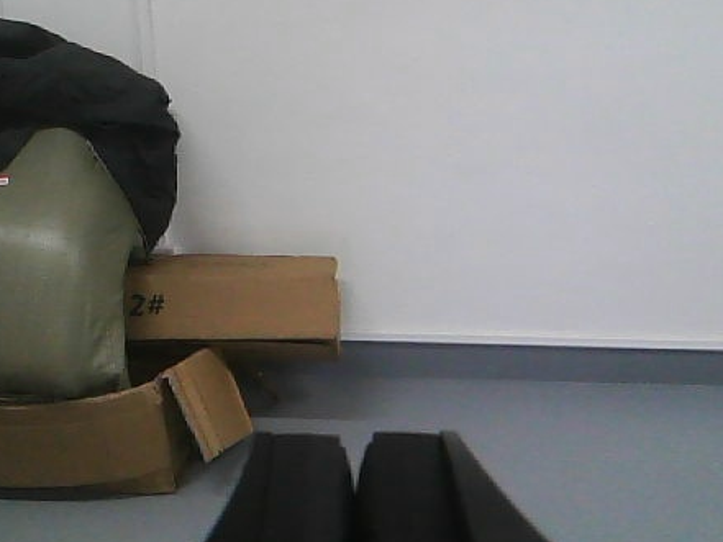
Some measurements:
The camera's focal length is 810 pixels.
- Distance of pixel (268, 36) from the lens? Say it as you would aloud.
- six feet
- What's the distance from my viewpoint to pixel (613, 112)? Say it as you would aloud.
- six feet
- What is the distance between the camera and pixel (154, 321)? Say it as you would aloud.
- six feet
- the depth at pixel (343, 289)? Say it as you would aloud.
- seven feet
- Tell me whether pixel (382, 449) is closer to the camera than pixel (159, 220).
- yes
